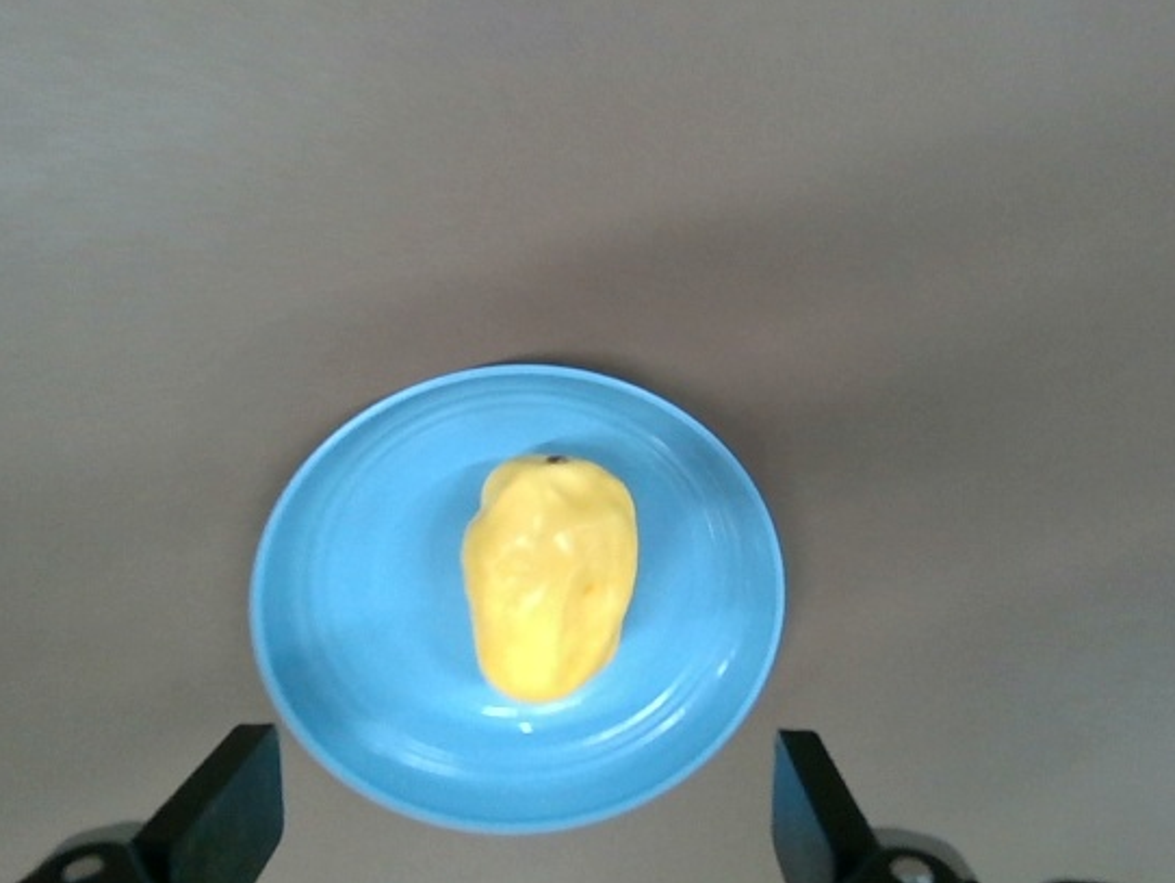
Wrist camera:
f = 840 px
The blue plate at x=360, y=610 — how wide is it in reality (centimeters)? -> About 19 centimeters.
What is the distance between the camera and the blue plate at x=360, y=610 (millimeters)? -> About 321 millimeters.
